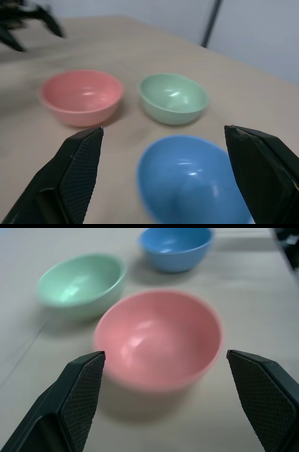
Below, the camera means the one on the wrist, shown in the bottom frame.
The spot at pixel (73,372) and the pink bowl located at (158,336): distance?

About 0.183 m.

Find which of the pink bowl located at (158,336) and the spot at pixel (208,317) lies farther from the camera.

The pink bowl located at (158,336).

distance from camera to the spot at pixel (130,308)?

About 0.240 m.

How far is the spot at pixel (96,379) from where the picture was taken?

About 0.088 m.

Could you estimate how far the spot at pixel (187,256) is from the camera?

About 0.298 m.

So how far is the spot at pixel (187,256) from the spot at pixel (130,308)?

About 0.140 m.

